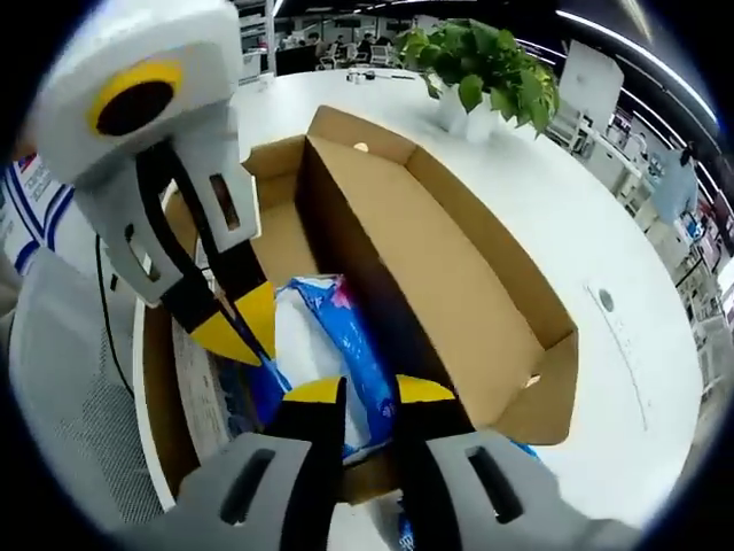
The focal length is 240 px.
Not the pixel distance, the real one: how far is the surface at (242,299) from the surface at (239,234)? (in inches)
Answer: 1.2
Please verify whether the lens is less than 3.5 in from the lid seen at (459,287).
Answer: no
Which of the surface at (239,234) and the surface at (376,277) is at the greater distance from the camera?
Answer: surface at (376,277)
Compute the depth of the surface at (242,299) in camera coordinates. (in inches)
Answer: 4.0
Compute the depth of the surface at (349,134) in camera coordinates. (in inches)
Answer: 9.8
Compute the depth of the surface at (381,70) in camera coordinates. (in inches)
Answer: 41.8
